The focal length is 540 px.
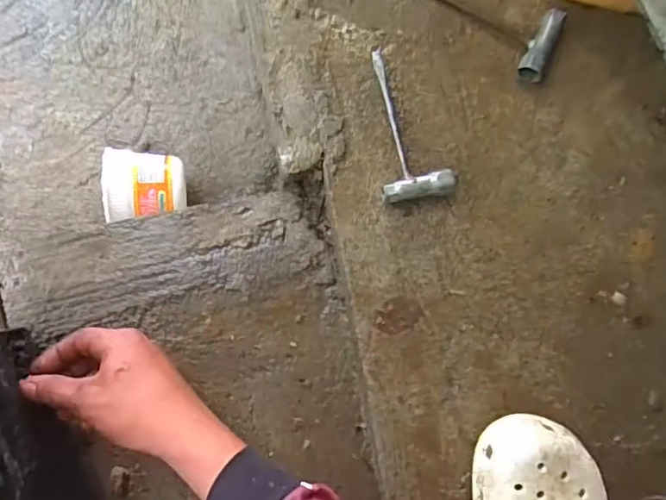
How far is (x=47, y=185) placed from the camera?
640 millimetres

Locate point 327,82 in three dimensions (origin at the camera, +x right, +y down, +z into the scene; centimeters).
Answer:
(-0.5, -15.2, 49.1)

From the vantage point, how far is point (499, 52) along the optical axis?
51.6cm

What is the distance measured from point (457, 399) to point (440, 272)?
11.4cm

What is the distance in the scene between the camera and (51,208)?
0.64 meters

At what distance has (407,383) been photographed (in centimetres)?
48.3

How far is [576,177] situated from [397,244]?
0.19m

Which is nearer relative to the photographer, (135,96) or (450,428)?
(450,428)

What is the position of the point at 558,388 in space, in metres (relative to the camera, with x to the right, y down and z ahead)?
(0.208, 0.128, 0.501)

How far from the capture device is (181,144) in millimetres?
657

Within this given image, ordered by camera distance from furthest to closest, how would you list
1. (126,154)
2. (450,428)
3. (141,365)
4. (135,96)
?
(135,96) > (126,154) > (450,428) > (141,365)

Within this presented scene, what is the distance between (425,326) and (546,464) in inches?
5.74

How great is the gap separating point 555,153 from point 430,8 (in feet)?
0.59

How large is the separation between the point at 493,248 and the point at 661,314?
18.2cm

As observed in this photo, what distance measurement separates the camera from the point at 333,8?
0.50 metres

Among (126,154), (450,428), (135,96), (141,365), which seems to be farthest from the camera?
(135,96)

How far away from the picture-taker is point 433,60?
1.667ft

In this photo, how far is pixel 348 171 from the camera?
48.7cm

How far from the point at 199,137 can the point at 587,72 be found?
430 millimetres

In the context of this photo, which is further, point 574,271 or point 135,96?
point 135,96

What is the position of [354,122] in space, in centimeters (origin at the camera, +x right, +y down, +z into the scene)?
(1.9, -11.5, 49.2)

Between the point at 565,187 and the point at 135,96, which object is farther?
the point at 135,96

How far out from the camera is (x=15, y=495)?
0.37 meters
